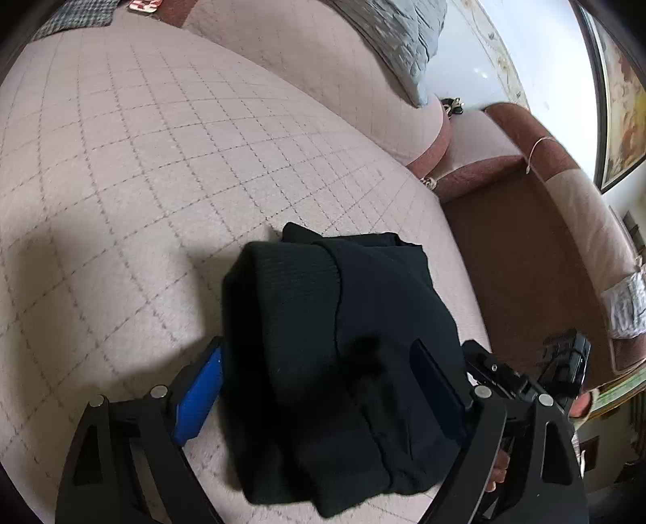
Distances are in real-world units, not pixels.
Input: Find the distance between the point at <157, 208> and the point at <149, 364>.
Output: approx. 85 millimetres
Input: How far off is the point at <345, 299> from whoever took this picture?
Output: approx. 119 millimetres
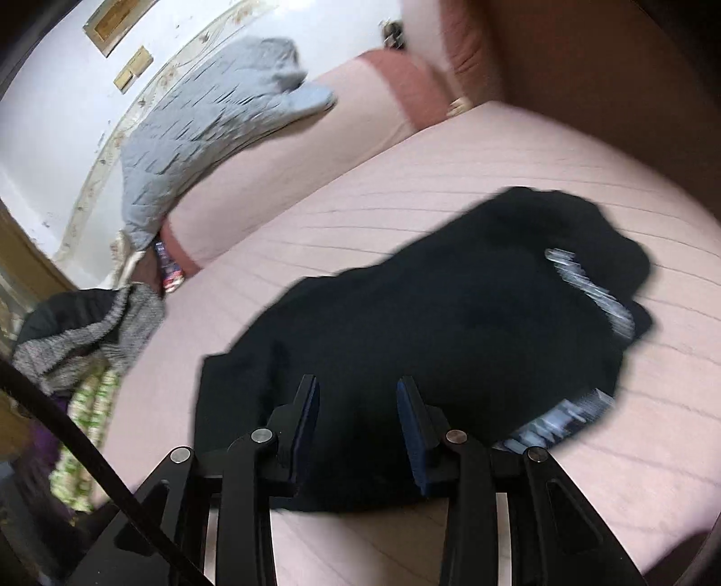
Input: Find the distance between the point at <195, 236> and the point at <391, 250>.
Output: approx. 568 millimetres
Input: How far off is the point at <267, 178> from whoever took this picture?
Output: approx. 521 millimetres
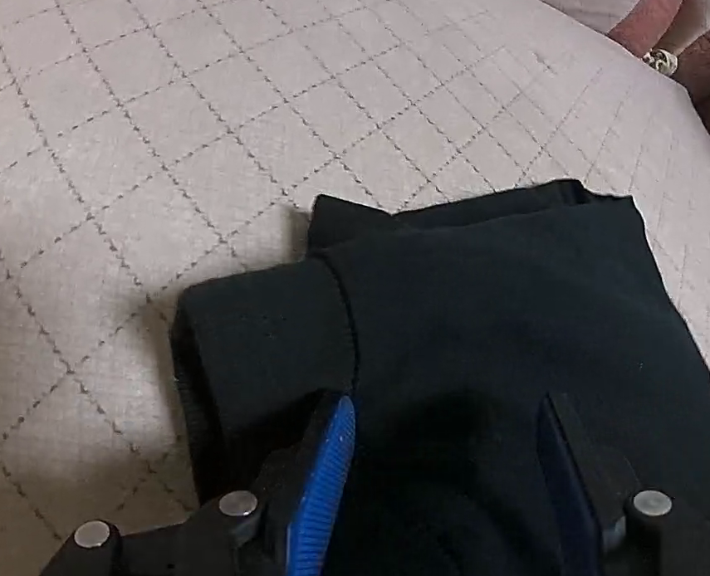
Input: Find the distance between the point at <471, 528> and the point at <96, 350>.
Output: approx. 116 millimetres
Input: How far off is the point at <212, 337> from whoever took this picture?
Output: approx. 132 millimetres
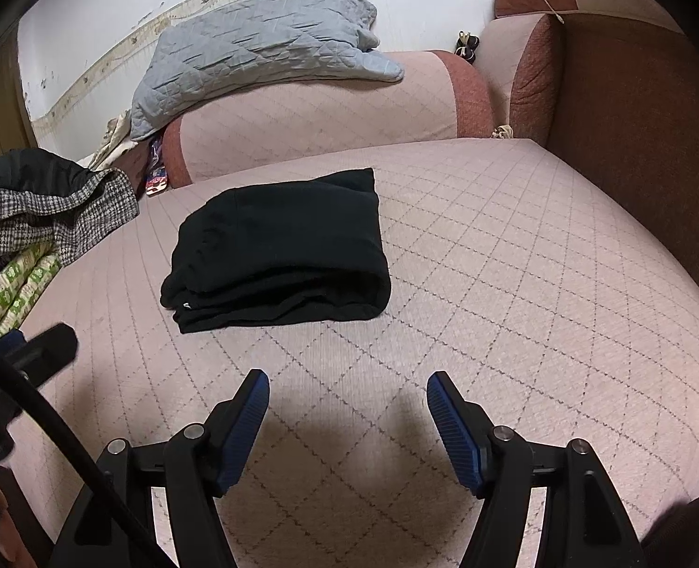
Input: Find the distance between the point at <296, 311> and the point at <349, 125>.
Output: approx. 474 millimetres
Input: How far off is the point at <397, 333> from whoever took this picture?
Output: approx. 186 millimetres
